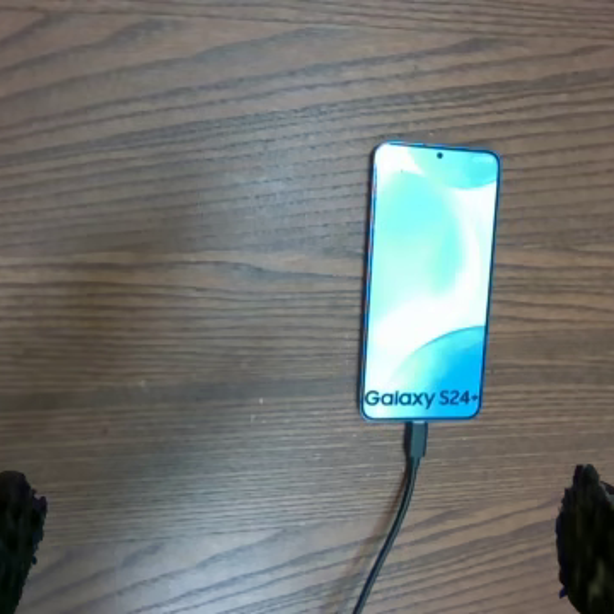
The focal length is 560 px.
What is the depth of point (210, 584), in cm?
32.4
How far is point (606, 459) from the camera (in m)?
0.365
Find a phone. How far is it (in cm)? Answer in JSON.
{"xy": [435, 179], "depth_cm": 31.1}
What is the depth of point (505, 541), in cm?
35.8
